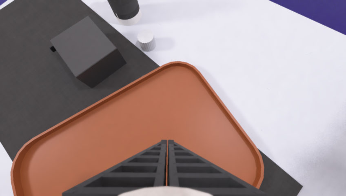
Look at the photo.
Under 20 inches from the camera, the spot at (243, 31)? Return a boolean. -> true
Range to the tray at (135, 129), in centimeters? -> 22.8 centimeters
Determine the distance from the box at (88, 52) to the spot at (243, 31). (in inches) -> 10.2 inches
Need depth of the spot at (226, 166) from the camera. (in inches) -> 8.1 inches
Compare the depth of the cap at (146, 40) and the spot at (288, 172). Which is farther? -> the cap at (146, 40)
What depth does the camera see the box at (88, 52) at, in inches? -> 8.9 inches
